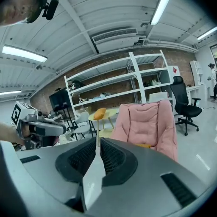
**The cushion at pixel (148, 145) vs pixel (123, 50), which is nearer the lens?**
The cushion at pixel (148, 145)

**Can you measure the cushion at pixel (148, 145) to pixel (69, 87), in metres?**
2.243 metres

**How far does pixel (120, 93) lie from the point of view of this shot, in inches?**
63.1 inches

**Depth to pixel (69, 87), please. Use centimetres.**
168.8 centimetres

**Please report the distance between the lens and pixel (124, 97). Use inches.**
88.9 inches

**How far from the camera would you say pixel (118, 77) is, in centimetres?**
150.9 centimetres

